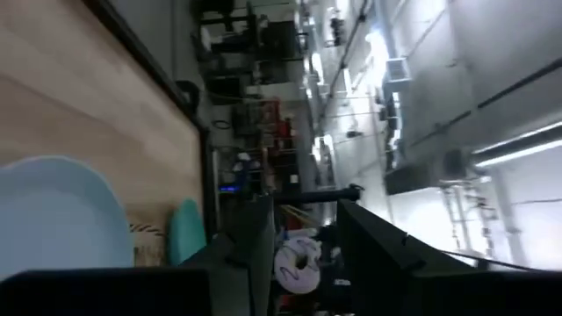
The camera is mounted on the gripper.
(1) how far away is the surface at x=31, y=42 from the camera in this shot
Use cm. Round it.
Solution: Seen from the camera, the surface at x=31, y=42 lies at a depth of 20 cm.
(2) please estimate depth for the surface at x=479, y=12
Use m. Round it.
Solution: Looking through the camera, the surface at x=479, y=12 is about 2.22 m away.
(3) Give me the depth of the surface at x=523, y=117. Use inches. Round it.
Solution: The distance from the camera to the surface at x=523, y=117 is 77 in.
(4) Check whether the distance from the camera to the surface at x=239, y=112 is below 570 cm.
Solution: Yes
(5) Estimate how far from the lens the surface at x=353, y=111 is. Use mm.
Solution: The range from the camera to the surface at x=353, y=111 is 3914 mm.
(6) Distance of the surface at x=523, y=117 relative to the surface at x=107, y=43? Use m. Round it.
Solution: Taking depth into account, the surface at x=107, y=43 and the surface at x=523, y=117 are 2.50 m apart.
